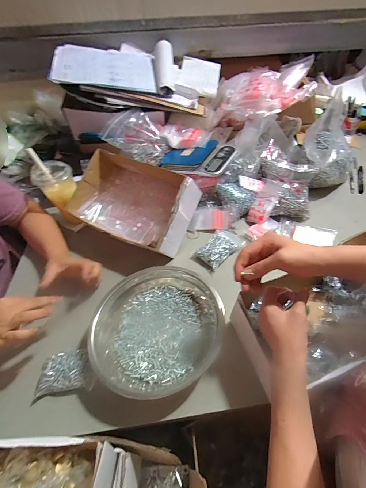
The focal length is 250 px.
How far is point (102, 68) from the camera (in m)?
0.728
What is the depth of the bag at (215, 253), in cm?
66.1
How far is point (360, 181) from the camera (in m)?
0.829
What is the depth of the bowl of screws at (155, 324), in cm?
49.9
